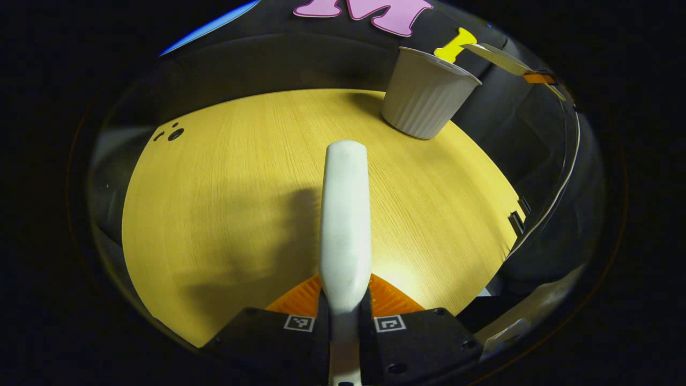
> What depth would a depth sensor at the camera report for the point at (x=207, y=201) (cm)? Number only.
18.7
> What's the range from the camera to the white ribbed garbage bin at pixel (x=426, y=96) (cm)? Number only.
23.5
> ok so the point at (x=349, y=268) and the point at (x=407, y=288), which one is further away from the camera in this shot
point at (x=407, y=288)
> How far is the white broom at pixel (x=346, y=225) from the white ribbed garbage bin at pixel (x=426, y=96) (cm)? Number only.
30.2
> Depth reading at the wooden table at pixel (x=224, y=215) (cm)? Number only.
18.4
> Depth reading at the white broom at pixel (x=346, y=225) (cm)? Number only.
11.1
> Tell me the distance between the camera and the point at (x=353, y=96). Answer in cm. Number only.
39.2
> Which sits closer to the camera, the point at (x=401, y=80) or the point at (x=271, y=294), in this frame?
point at (x=271, y=294)
